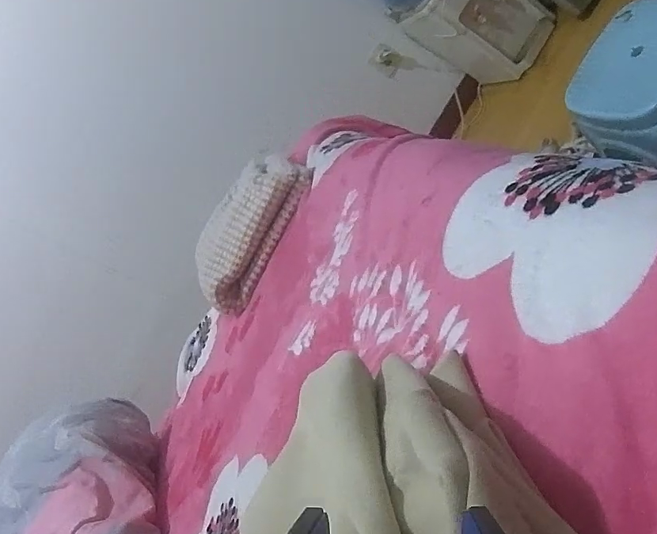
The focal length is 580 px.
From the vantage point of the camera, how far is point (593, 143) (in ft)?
2.651

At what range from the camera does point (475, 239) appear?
1.152 feet

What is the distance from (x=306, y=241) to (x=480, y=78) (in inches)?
51.06

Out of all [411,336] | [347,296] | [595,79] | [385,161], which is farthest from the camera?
[595,79]

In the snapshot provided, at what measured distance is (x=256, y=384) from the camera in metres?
0.639

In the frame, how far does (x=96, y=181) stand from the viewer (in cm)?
167.9

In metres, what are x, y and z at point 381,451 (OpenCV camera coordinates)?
(0.024, 0.085, 0.266)

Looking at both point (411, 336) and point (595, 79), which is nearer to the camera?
point (411, 336)

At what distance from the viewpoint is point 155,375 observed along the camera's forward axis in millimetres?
1839

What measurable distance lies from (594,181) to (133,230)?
1.616 metres

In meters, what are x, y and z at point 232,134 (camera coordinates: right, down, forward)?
(-0.289, -0.401, 1.733)

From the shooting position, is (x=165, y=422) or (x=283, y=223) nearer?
(x=283, y=223)

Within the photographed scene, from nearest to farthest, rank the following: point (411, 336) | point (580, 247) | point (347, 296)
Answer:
point (580, 247), point (411, 336), point (347, 296)

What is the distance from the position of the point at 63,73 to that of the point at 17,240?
0.518m

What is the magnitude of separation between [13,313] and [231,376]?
126.3 centimetres

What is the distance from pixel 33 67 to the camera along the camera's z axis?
5.100 ft

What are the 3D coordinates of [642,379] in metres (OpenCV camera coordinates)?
(0.113, 0.037, 0.190)

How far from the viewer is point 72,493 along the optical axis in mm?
782

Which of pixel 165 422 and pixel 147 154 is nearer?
pixel 165 422

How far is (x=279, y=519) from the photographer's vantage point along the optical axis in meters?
0.300

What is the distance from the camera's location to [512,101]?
1.604 m

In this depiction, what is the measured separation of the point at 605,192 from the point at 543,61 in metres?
1.470

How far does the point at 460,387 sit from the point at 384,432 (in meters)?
0.045
